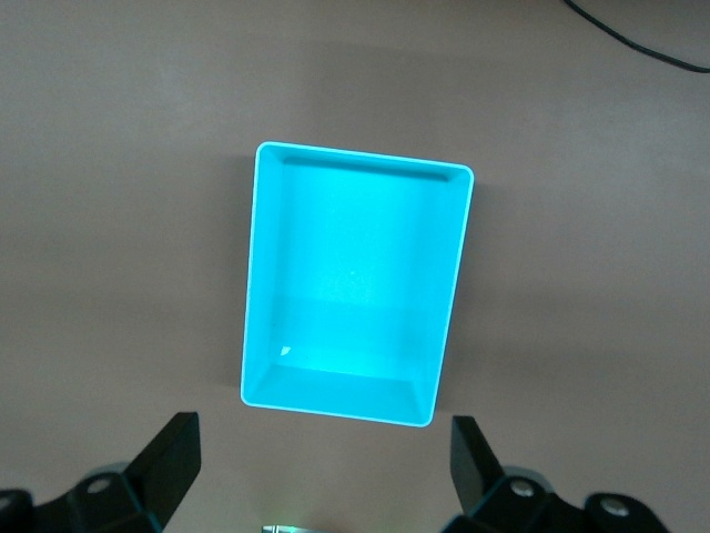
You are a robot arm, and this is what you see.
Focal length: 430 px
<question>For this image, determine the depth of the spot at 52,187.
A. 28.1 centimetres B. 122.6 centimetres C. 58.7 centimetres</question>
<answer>C.</answer>
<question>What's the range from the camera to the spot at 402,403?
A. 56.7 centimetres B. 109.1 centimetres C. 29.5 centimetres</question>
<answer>A.</answer>
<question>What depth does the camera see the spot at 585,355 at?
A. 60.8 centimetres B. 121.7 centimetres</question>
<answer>A.</answer>
